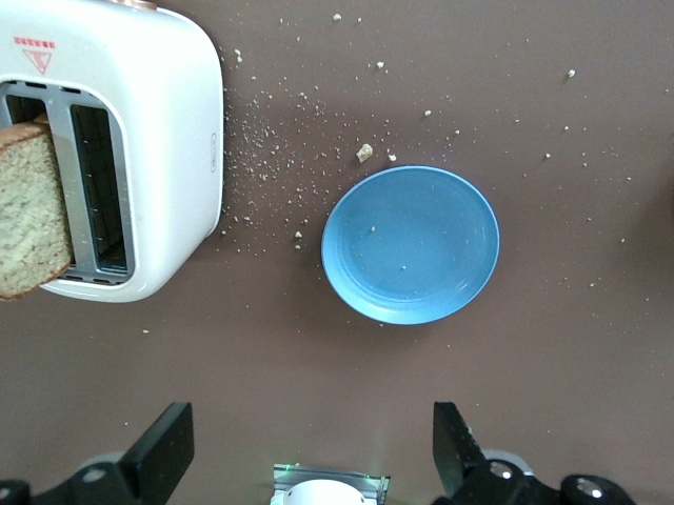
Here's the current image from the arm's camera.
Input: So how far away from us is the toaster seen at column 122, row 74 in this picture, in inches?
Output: about 10.1 inches
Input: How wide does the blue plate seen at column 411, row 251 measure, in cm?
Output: about 19.5 centimeters
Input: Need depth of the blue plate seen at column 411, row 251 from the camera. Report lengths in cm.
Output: about 47.9 centimeters
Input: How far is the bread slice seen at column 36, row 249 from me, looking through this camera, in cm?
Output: about 29.0 centimeters
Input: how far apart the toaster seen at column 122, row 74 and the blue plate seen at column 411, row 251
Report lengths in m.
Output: about 0.332 meters
